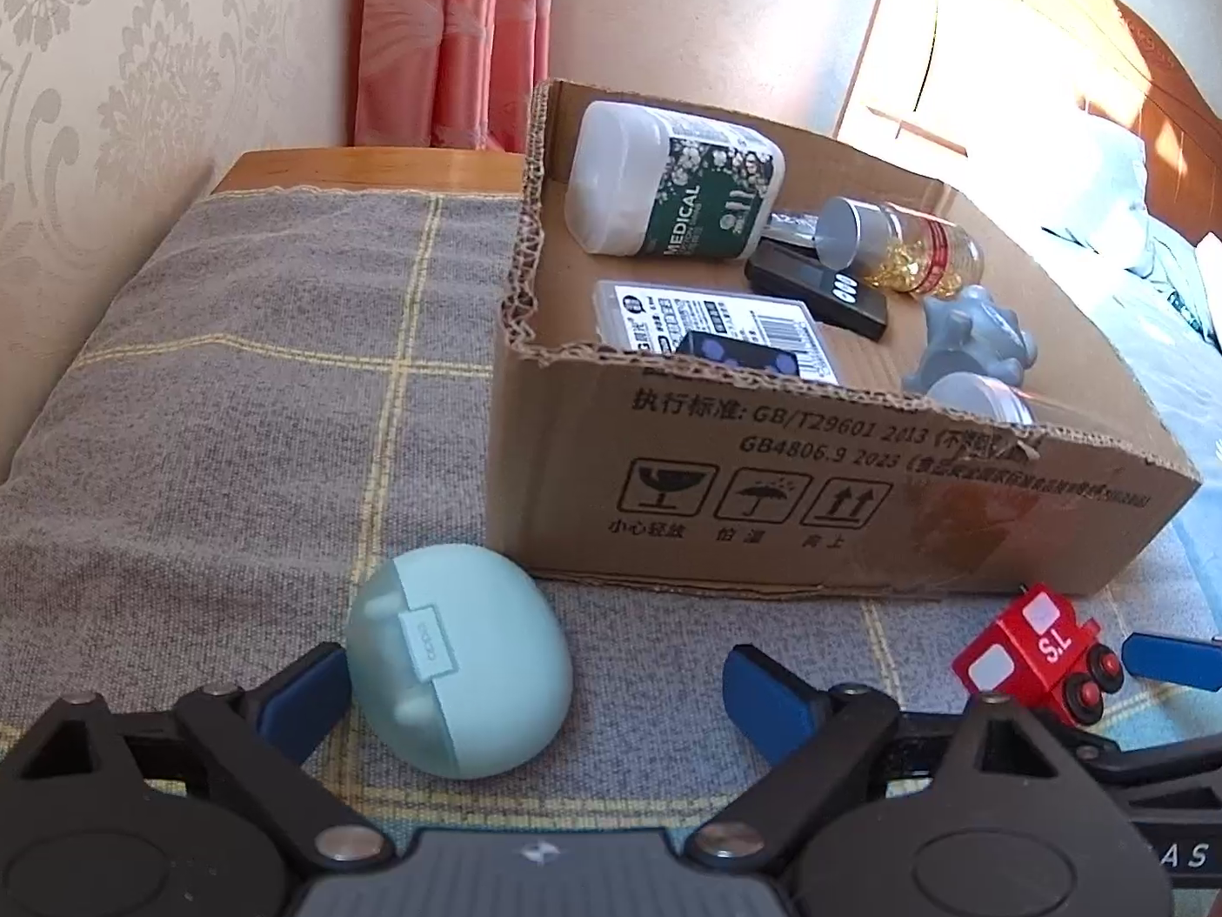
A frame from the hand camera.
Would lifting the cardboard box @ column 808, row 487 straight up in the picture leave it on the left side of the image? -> no
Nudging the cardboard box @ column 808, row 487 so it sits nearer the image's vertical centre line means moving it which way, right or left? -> left
